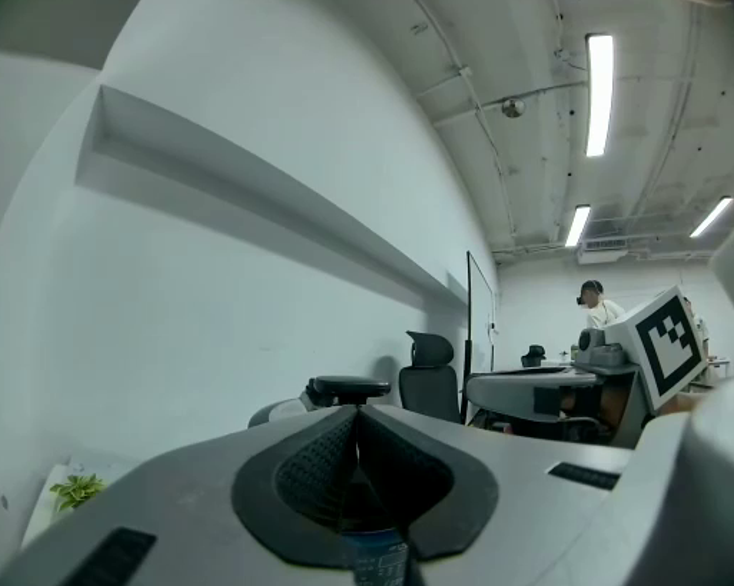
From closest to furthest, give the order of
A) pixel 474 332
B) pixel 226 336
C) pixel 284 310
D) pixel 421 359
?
pixel 226 336 < pixel 284 310 < pixel 421 359 < pixel 474 332

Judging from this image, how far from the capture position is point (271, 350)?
569 mm

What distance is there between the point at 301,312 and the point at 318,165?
447 mm

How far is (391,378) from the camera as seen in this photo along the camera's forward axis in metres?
1.040

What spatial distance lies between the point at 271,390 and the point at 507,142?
9.983 feet

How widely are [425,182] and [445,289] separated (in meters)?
0.694

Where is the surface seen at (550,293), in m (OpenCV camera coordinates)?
(3.714, -0.013, 3.713)

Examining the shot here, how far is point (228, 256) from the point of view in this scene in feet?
1.614

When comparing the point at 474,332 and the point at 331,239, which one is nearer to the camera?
the point at 331,239

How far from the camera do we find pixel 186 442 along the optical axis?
1.144 feet

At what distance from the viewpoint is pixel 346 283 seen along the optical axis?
2.753 ft

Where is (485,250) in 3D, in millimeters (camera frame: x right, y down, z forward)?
(1851, -663, 3155)

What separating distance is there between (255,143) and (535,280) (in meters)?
5.143

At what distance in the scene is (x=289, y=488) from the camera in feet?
0.166

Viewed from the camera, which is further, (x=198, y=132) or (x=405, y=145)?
(x=405, y=145)

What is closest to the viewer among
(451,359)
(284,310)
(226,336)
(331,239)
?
(226,336)

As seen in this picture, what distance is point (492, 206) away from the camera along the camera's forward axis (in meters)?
2.755

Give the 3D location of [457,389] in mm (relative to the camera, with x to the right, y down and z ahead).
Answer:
(480, 504, 1044)

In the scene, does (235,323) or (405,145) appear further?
(405,145)

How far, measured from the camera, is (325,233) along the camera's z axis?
2.504 ft

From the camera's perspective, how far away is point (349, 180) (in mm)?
663

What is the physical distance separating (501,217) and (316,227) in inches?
129.05

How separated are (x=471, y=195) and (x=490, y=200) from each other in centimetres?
30.2
